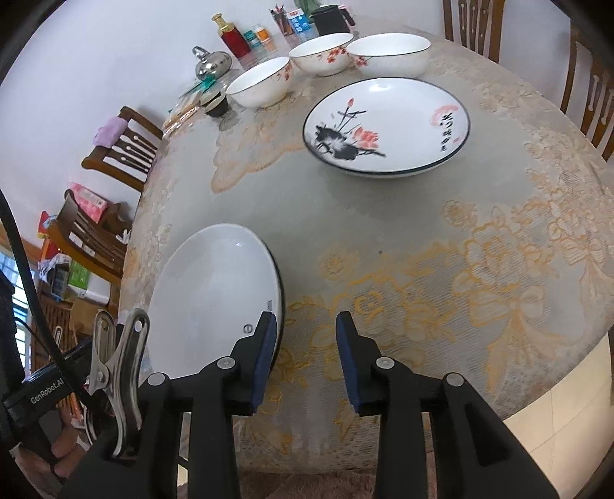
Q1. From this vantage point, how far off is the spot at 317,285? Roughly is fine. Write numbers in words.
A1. Twenty centimetres

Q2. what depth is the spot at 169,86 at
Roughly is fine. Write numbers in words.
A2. Eighty-two centimetres

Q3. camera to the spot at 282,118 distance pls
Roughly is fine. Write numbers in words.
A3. Thirty-two centimetres

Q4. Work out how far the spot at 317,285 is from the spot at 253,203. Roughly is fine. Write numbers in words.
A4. Thirteen centimetres

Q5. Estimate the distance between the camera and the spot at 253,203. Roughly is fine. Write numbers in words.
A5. Twenty-seven centimetres

